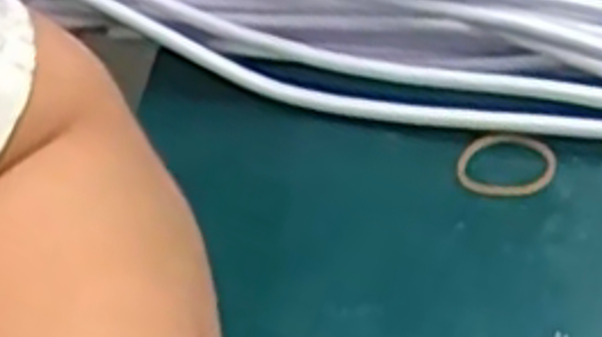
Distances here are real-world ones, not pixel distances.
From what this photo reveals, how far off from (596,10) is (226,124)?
5.30 inches

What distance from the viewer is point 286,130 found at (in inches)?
17.75

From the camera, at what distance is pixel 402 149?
0.435 metres

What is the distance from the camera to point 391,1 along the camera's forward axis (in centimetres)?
44.6

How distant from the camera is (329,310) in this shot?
37.1 centimetres

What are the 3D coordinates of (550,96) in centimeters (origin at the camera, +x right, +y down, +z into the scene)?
(8.4, -2.4, 43.0)

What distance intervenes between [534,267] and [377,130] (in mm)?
87

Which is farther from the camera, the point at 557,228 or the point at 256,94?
the point at 256,94

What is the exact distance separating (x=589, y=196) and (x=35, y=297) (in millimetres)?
196

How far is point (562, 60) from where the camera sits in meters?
0.431

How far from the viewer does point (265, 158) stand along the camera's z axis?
443 millimetres

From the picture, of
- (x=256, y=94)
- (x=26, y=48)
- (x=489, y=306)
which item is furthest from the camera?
(x=256, y=94)

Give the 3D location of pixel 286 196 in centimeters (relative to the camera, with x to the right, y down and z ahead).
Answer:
(-0.5, 0.9, 42.1)

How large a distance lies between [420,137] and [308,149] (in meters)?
0.038

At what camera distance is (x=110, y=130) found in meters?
0.311

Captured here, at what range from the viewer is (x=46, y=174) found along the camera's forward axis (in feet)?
0.964

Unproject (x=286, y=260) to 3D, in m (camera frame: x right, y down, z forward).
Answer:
(-0.004, 0.028, 0.395)

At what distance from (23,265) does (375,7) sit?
0.209 meters

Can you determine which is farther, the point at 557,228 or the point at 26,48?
the point at 557,228

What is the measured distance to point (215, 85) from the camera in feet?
1.518

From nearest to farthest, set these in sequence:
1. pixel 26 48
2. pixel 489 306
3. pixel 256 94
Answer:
pixel 26 48 < pixel 489 306 < pixel 256 94

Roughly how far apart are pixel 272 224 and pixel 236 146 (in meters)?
0.046
